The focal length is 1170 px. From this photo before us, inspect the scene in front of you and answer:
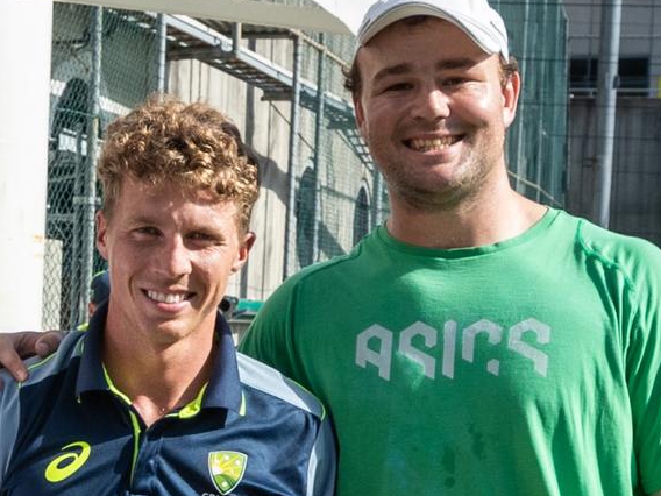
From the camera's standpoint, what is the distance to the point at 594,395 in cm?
238

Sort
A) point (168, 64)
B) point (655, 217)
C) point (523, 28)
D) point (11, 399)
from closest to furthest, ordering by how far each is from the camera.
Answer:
point (11, 399)
point (168, 64)
point (523, 28)
point (655, 217)

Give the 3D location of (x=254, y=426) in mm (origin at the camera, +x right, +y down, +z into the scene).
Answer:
(-159, 372, 2432)

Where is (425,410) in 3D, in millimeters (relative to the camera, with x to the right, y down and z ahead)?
(198, 339, 2439)

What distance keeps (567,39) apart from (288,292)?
592 inches

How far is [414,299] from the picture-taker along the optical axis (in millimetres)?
2510

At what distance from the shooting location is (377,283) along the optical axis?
2597mm

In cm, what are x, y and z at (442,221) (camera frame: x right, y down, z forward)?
(25, -6, 256)

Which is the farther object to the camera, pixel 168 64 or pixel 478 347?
pixel 168 64

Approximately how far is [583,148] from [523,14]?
1071 cm

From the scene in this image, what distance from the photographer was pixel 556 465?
2.38m

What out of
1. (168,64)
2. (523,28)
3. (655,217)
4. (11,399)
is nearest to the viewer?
(11,399)

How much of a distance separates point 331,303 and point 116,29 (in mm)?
6358

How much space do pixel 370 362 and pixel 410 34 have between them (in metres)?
0.72

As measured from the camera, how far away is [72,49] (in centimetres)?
790

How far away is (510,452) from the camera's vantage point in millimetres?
2382

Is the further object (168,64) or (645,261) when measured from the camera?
(168,64)

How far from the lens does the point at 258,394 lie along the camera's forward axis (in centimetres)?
249

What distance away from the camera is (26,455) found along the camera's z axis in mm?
2274

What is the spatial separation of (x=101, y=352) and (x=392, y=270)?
657 mm

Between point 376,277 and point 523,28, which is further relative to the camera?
point 523,28

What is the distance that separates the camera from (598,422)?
2.38m

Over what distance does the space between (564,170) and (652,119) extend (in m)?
5.42
